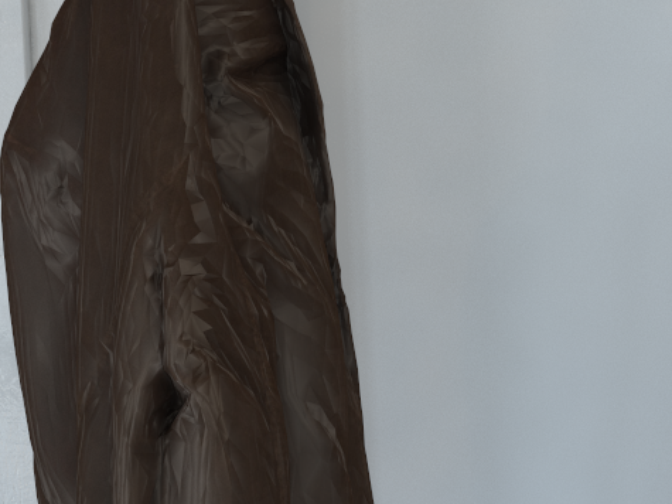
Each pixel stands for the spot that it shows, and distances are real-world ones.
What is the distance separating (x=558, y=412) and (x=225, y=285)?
54cm

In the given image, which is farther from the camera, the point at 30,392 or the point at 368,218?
the point at 368,218

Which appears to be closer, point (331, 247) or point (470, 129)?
point (331, 247)

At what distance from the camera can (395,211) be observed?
116 centimetres

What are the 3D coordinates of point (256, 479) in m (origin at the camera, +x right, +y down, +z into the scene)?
(-0.04, 0.12, 0.66)

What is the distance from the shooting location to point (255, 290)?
28.2 inches

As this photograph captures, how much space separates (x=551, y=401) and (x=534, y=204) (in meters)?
0.18

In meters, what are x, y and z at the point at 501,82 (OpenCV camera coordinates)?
(0.14, -0.15, 1.16)

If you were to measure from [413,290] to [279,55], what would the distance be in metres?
0.42

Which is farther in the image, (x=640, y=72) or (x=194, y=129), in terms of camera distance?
(x=640, y=72)

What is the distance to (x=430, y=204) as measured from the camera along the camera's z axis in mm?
1161

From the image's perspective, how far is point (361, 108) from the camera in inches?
46.1

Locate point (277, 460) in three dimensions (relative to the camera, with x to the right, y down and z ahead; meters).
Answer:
(-0.03, 0.12, 0.69)

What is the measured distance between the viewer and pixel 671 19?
1.15 m

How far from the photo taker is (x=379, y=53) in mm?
1173

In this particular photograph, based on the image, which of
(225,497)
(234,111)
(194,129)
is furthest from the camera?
(234,111)

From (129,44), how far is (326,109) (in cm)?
45

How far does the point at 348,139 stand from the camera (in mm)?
1172

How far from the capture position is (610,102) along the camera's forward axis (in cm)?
115

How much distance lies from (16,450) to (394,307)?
0.37 meters

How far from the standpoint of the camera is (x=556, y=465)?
1137 millimetres

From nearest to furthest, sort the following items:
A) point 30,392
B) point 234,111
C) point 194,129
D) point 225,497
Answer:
point 225,497 → point 194,129 → point 234,111 → point 30,392

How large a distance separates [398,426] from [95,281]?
0.50m
